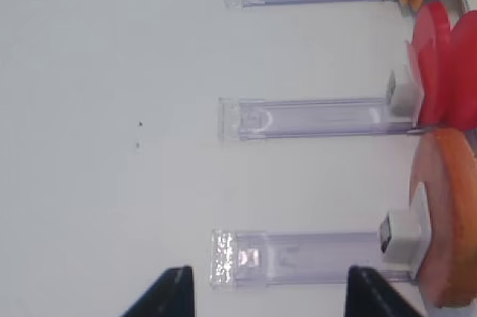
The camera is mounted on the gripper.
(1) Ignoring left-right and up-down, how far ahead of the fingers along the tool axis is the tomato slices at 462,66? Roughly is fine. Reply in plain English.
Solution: 24 cm.
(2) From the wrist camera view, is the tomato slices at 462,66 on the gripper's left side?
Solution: no
